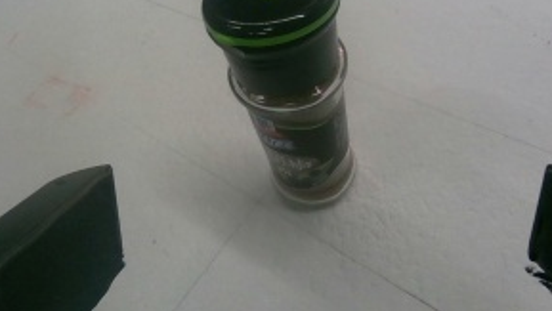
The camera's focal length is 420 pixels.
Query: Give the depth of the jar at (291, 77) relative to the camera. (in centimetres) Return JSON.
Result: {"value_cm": 12.5}
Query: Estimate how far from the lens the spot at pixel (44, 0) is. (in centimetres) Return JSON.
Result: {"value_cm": 35.4}
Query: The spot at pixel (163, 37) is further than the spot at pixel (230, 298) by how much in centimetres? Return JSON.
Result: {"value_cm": 11.1}
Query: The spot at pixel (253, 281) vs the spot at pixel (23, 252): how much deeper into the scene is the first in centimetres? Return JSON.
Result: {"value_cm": 12.4}
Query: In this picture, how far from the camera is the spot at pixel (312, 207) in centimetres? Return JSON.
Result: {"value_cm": 19.9}
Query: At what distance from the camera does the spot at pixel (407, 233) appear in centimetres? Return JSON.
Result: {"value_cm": 18.3}
